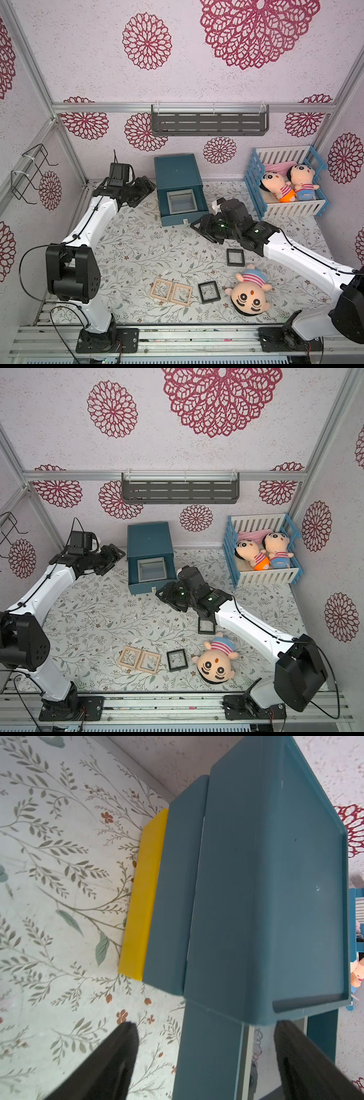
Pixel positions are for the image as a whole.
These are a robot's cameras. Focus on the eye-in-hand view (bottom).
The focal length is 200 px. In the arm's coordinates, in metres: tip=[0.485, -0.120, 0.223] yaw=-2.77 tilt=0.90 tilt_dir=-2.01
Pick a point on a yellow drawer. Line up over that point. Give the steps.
Yellow drawer: pixel (142, 893)
Where the gripper would land: (211, 1030)
Offset right in the picture ~ 0.037 m, after correcting for the viewing angle (in raw pixels, the point is left of the landing spot)
Offset up in the picture ~ 0.093 m
Picture right, in the arm's axes = (cos(yaw), sin(yaw)) = (cos(-2.77), sin(-2.77)) = (-0.932, -0.363)
Picture up, in the arm's axes = (-sin(yaw), cos(yaw)) = (0.363, -0.932)
Move = offset right * picture right + offset up * picture up = 0.037 * (-0.932, -0.363) + 0.093 * (0.363, -0.932) = (-0.001, -0.100) m
New position = tip + move = (0.485, -0.120) + (-0.001, -0.100) = (0.484, -0.220) m
Length of the move = sqrt((-0.001)**2 + (-0.100)**2) = 0.100 m
Lined up before the move (within 0.02 m)? 0.100 >= 0.02, so no
